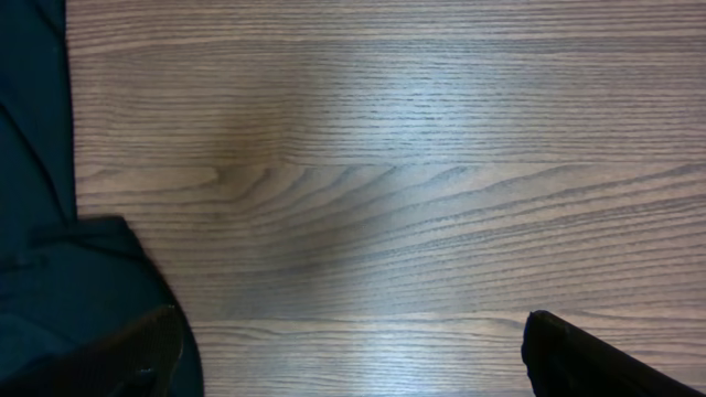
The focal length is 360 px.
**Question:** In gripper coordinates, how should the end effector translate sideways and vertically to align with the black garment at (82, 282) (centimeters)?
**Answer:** 20.3cm left and 10.0cm down

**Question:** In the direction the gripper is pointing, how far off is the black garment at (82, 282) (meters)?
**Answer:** about 0.139m

